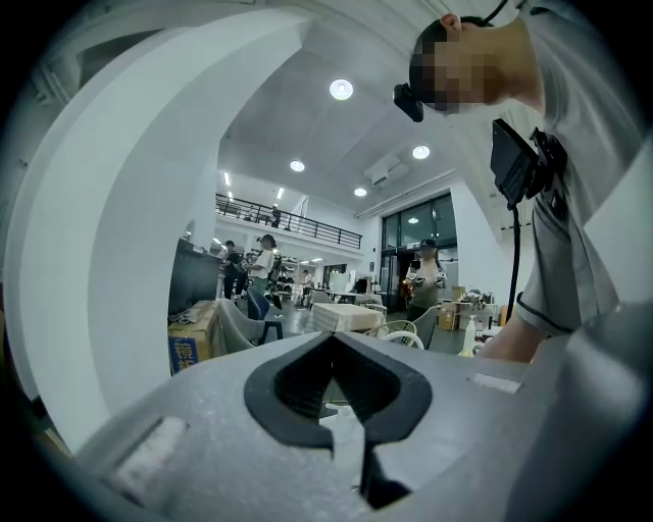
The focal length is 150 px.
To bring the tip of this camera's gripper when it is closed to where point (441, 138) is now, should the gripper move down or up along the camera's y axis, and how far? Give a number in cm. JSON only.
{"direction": "up", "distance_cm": 297.6}

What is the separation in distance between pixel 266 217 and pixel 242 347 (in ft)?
19.085

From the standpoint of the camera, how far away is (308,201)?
20.793 ft

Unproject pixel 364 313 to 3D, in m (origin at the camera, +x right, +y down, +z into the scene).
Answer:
(0.390, 0.615, 1.578)

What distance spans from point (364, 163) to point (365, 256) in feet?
12.481

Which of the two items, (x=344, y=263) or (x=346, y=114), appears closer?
(x=346, y=114)

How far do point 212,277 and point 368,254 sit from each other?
6.107m

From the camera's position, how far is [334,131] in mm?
3834

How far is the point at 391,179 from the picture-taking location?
5132 mm

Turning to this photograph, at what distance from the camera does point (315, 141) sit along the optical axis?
4.195 m

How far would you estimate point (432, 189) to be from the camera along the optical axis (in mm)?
4561

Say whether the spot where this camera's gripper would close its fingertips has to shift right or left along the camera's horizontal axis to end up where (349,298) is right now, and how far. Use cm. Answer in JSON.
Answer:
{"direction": "right", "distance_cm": 62.9}

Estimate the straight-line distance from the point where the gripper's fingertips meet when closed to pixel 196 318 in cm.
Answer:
74.4

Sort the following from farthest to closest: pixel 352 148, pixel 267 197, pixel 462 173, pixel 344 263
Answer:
pixel 344 263 → pixel 267 197 → pixel 352 148 → pixel 462 173

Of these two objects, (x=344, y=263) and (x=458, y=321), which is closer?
(x=458, y=321)

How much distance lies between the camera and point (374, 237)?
21.587ft

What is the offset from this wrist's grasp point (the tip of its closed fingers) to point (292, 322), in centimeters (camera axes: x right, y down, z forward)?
(-78.4, 136.2, 297.9)

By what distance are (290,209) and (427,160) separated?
582.1cm

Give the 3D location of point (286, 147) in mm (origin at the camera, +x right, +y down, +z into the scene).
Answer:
(-1414, -3661, 4396)

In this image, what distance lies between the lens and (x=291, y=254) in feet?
20.274

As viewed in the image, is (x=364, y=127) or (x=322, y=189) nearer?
(x=364, y=127)

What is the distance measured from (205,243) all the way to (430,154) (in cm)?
668.9

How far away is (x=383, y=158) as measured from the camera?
442.9 cm

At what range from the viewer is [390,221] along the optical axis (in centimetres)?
641.3

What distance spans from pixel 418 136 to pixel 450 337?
541.6 cm

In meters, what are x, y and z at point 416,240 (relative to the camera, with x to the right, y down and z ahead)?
(3.272, -0.619, 5.233)

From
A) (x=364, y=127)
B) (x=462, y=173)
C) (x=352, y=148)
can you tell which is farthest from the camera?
(x=352, y=148)
